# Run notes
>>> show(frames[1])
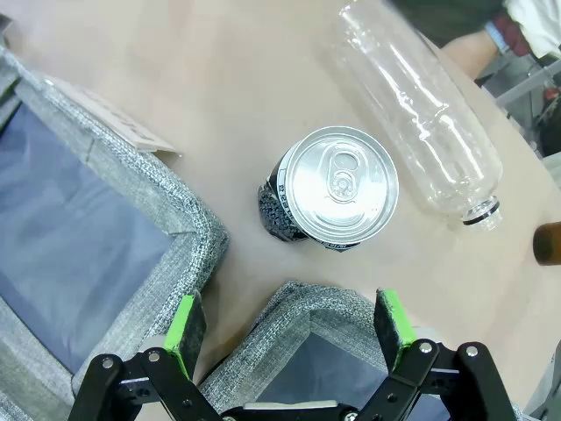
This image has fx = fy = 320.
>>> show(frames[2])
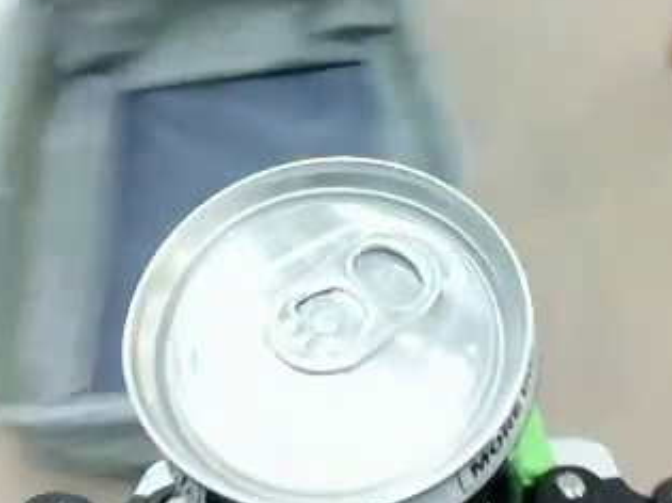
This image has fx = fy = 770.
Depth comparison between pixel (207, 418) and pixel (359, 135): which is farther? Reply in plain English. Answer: Pixel (359, 135) sits farther back.
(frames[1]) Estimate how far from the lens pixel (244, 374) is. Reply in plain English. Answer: Its depth is about 6.8 in.
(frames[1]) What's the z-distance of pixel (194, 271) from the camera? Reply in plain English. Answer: Looks like 6.1 in.
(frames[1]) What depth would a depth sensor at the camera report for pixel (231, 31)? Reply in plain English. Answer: About 11.1 in from the camera.
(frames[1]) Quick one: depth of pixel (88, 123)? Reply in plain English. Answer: Approximately 5.9 in.
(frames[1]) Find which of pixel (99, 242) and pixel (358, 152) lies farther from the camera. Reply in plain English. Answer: Pixel (99, 242) is the farther one.
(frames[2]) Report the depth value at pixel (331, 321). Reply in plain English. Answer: Roughly 4.4 in from the viewpoint.
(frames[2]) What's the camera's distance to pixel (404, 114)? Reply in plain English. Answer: 16.7 in.
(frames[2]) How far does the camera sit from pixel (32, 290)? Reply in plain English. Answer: 15.3 in, roughly.
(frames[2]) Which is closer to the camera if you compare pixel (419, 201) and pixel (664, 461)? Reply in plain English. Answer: The closer one is pixel (419, 201).
